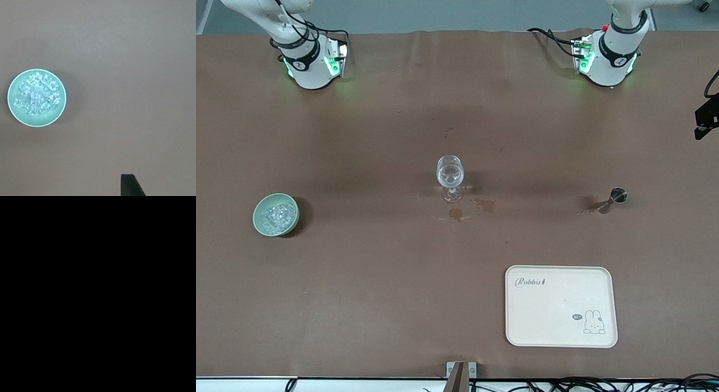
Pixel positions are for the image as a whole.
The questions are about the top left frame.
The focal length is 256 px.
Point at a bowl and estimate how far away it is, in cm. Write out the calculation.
Position in the image: (14, 107)
Edges: (7, 98), (66, 98)
Span in pixels = 66 − 7 = 59 px
True span ≈ 13.6 cm
Distance from the camera = focal length × true span / span in pixels = 256 × 13.6 / 59 = 59.0 cm
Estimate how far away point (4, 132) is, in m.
0.646
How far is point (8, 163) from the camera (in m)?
0.654
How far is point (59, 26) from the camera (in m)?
0.622
